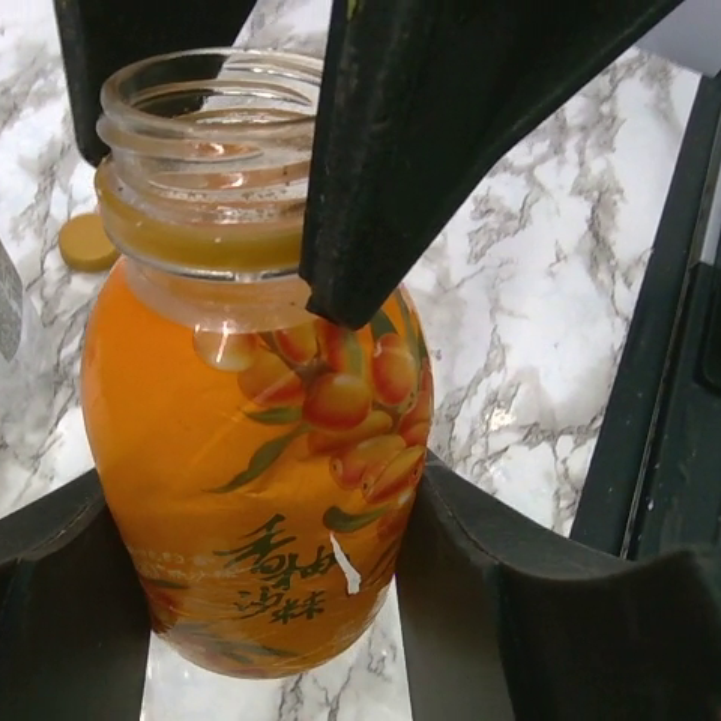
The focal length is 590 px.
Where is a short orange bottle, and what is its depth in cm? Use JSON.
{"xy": [260, 431], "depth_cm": 7.8}
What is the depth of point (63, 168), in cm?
40.2
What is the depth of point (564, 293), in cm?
40.1
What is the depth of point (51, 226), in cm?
37.9
